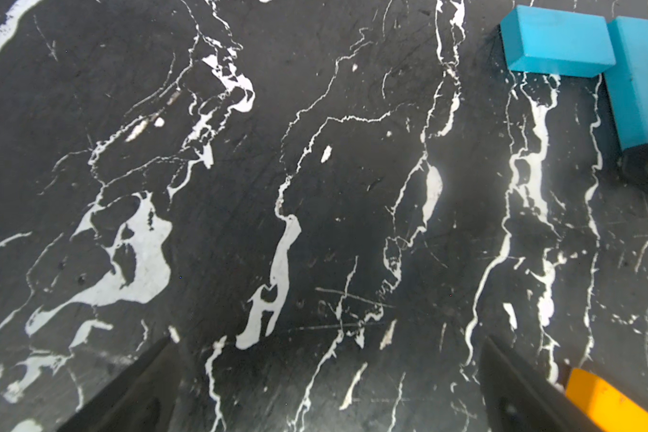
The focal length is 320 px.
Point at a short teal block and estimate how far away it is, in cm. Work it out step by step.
Location: (552, 40)
Endpoints: (502, 37), (611, 46)
Size in pixels = sqrt((611 - 502)^2 + (46 - 37)^2) = 109 px
True size: about 6.3 cm
Depth = focal length * true size / size in pixels = 320 * 6.3 / 109 = 18.5 cm
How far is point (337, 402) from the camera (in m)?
0.128
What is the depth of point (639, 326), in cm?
16.1
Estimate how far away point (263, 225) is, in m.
0.138
